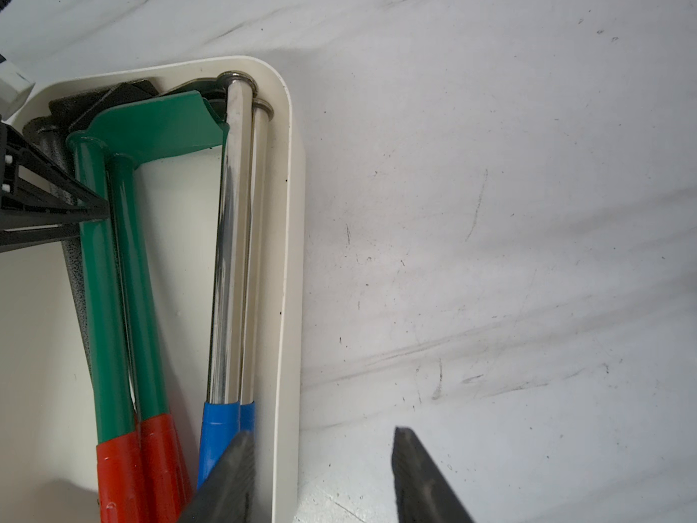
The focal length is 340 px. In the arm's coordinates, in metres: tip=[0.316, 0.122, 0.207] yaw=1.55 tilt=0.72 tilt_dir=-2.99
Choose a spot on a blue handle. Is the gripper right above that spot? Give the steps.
Blue handle: at (221, 433)
Spot straight below the gripper: (358, 383)
Offset right in the picture ≈ -0.092 m
Offset up in the picture ≈ -0.028 m
Picture right, in the arm's axes = (cos(yaw), sin(yaw)) = (cos(1.55), sin(1.55)) = (0.021, 1.000)
Picture up, in the arm's axes = (-sin(yaw), cos(yaw)) = (-1.000, 0.021)
Move = offset right * picture right + offset up * picture up = -0.092 * (0.021, 1.000) + (-0.028) * (-1.000, 0.021) = (0.026, -0.093) m
Goal = tip + move = (0.316, 0.122) + (0.026, -0.093) = (0.342, 0.029) m
Length of the move = sqrt(0.026^2 + (-0.093)^2) = 0.097 m
Lined up (within 0.02 m)? 0.097 >= 0.02, so no
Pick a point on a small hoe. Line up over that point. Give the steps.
Small hoe: at (102, 322)
Spot straight below the gripper: (358, 383)
Offset right in the picture ≈ -0.197 m
Offset up in the picture ≈ 0.043 m
Picture right, in the arm's axes = (cos(yaw), sin(yaw)) = (cos(1.55), sin(1.55)) = (0.021, 1.000)
Picture up, in the arm's axes = (-sin(yaw), cos(yaw)) = (-1.000, 0.021)
Move = offset right * picture right + offset up * picture up = -0.197 * (0.021, 1.000) + 0.043 * (-1.000, 0.021) = (-0.047, -0.196) m
Goal = tip + move = (0.316, 0.122) + (-0.047, -0.196) = (0.269, -0.074) m
Length of the move = sqrt((-0.047)^2 + (-0.196)^2) = 0.202 m
Lined up to begin with (within 0.02 m)? 0.202 >= 0.02, so no
